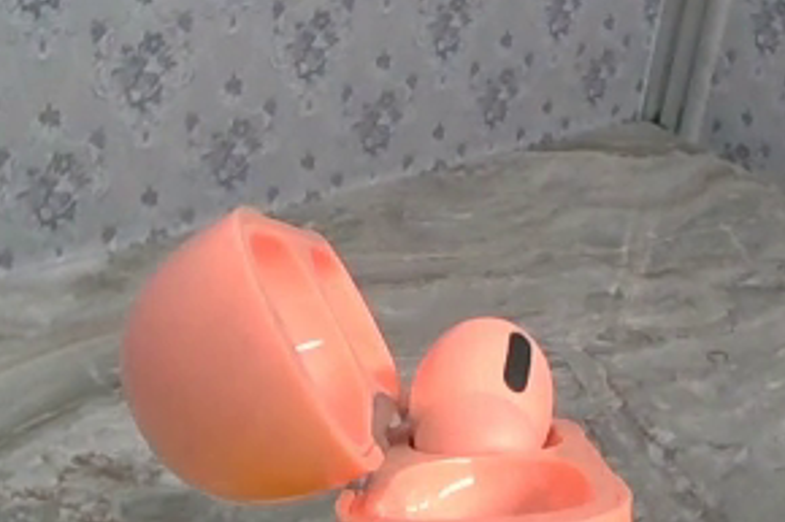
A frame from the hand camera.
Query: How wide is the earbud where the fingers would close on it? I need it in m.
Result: About 0.012m.
